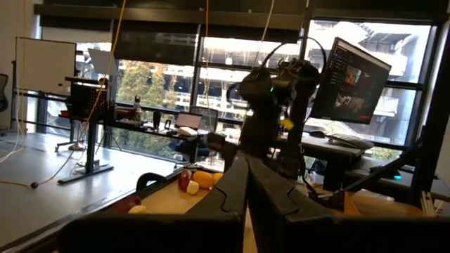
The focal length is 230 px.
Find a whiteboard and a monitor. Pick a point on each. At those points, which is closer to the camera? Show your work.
Whiteboard: pixel (44, 56), depth ≈ 340.9 cm
Monitor: pixel (355, 73), depth ≈ 108.4 cm
Compare the depths: 108.4 < 340.9
Closer: monitor
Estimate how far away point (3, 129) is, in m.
3.713
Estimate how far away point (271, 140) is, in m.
0.428
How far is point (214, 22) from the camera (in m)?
3.266
